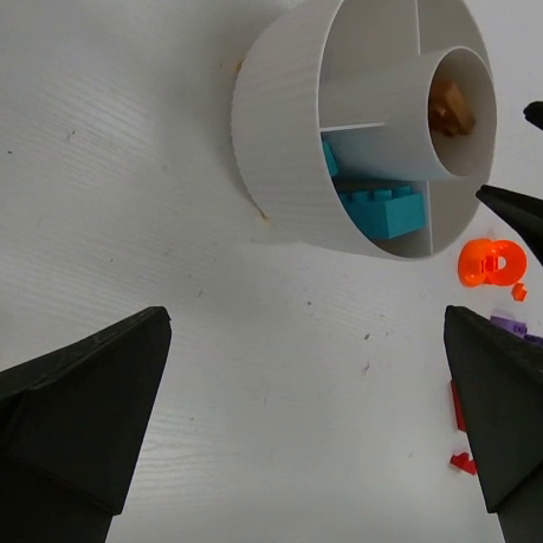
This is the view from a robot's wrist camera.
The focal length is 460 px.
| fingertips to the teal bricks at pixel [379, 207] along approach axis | 9 cm |
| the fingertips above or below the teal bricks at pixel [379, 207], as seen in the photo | below |
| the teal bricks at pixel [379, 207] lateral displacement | right 4 cm |
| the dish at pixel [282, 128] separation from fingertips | 10 cm |
